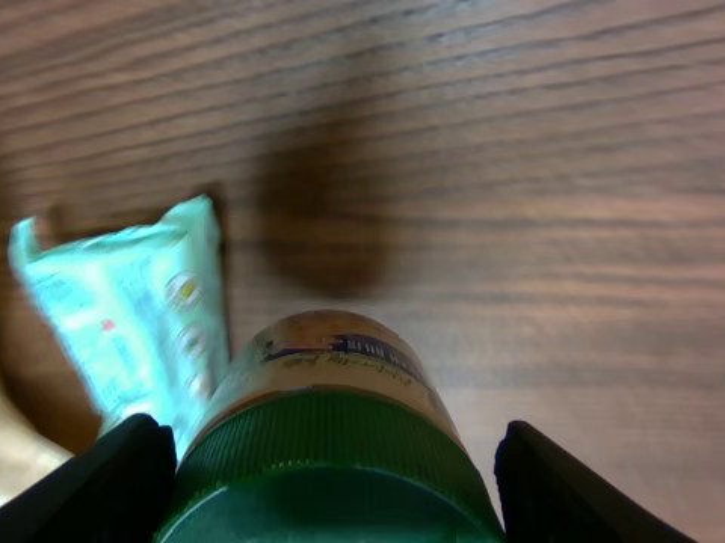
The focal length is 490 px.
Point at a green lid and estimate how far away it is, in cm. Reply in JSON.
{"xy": [323, 466], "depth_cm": 7.4}
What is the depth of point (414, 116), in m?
0.174
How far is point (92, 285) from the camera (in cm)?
17.3
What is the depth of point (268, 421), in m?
0.084
